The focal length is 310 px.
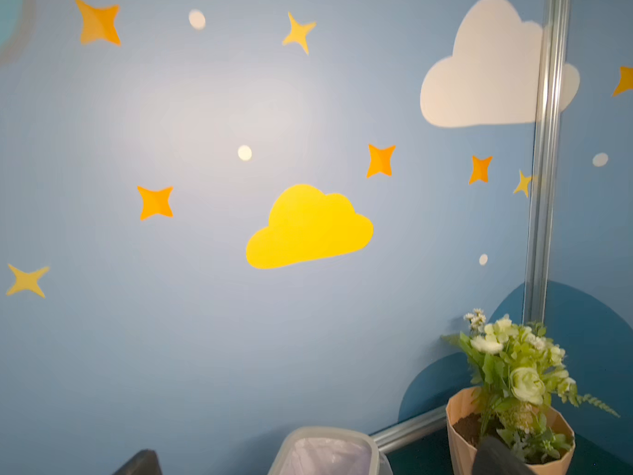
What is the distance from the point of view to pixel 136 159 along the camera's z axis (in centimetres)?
43.6

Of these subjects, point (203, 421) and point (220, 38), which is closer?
point (220, 38)

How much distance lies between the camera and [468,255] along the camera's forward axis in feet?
2.246

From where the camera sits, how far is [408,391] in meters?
0.675

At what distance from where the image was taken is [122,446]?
47.3 centimetres

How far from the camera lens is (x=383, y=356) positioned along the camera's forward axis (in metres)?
0.638

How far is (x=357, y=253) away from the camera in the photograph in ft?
1.919

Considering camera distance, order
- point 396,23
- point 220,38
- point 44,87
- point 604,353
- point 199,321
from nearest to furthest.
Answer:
point 44,87
point 220,38
point 199,321
point 396,23
point 604,353

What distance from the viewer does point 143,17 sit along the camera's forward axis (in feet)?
1.396

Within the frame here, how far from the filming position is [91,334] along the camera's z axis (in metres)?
0.440

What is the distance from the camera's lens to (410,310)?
647 millimetres

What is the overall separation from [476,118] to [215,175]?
1.684 feet

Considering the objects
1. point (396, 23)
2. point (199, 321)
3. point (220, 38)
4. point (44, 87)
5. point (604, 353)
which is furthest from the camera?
point (604, 353)

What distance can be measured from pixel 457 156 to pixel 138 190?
57.2 cm

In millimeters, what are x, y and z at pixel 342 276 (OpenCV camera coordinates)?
(48, 72, 579)

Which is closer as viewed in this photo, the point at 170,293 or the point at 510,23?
the point at 170,293

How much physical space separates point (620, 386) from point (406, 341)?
0.436 meters

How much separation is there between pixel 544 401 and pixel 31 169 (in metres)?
0.804

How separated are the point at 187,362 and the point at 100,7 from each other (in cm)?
46.8

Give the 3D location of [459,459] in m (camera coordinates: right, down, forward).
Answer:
(0.249, 0.360, 0.507)

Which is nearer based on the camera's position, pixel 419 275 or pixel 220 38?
pixel 220 38

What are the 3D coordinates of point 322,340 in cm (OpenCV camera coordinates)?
(1.2, 18.7, 58.3)

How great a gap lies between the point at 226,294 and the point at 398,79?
1.488ft
